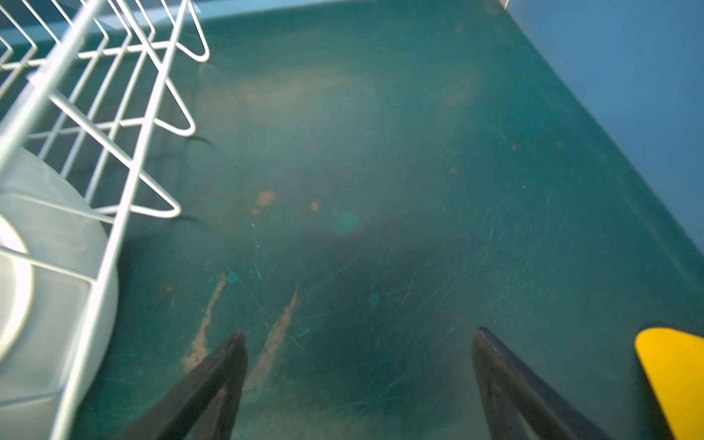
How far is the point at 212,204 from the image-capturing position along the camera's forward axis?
0.197 meters

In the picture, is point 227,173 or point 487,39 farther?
point 487,39

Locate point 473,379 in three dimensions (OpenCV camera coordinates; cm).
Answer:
(6.8, 9.6, 14.0)

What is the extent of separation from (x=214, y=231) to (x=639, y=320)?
0.287 metres

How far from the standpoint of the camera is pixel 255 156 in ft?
0.716

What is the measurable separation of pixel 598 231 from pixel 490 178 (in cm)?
7.9

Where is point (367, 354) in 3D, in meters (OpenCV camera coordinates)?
(0.008, 0.086, 0.148)

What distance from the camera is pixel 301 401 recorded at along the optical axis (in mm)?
139

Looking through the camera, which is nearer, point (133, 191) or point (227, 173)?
point (133, 191)

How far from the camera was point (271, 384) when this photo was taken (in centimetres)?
14.3

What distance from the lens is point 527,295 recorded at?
0.160 meters

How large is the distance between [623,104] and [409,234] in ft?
0.792

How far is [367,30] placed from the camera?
11.84 inches

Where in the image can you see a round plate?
(56, 305)

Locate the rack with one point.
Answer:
[121, 213]

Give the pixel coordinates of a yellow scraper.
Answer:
[677,373]

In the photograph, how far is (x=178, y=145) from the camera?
22.6cm

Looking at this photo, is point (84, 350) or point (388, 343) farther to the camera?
point (388, 343)

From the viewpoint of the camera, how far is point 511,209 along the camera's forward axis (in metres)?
0.189

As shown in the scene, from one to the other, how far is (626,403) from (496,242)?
0.319 feet
